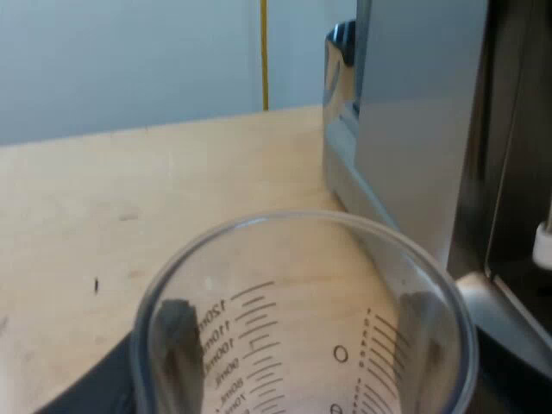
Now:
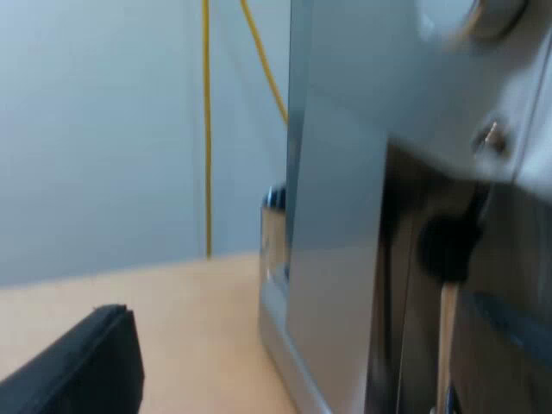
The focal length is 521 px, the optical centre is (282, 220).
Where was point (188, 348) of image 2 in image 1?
[248, 193]
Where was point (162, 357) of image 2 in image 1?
[222, 201]
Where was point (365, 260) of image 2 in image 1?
[468, 43]
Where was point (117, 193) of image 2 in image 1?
[168, 59]
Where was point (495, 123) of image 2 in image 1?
out of view
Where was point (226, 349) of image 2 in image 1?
[288, 195]
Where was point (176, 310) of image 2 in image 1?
[234, 158]
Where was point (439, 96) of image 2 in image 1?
out of view
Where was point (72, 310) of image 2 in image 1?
[128, 158]
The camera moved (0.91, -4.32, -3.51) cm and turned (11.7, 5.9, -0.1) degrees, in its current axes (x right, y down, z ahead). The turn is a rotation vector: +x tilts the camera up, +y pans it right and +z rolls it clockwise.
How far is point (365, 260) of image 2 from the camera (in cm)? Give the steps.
In image 1: (468, 43)
Lens distortion: small
Without the rotation = (468, 43) rotated by (-11.7, -5.9, 0.1) degrees = (403, 159)
Shift in y = 159 − 260 = -101 px
Pixels from centre = 159 − 220 = -61 px
Depth = (focal length × move down − pixels from centre × move ahead) / shift = (521 × (-4.32) − (-61) × (-3.51)) / (-101) = (-2250.72 − 214.11) / (-101) = -2464.83 / (-101) = 24.4 cm
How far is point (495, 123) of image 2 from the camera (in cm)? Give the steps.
In image 1: out of view, so can't triangulate
Estimated depth ≈ 16.1 cm
